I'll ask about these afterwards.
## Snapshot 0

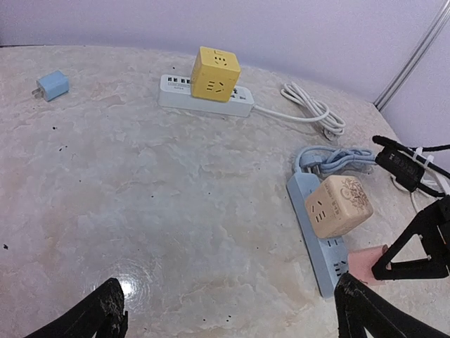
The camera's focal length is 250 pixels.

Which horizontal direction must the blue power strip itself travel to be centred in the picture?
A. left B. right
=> A.
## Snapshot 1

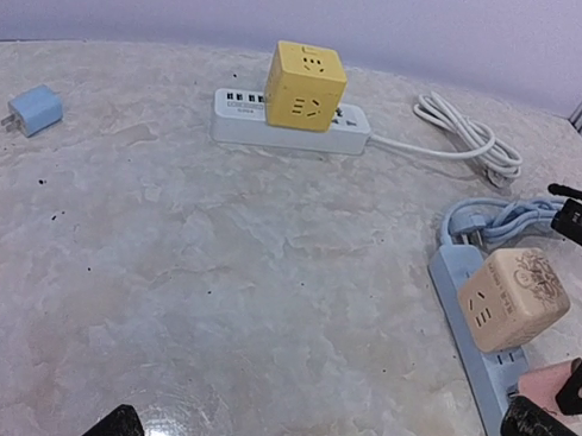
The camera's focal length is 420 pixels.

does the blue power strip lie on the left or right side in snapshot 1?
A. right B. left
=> A.
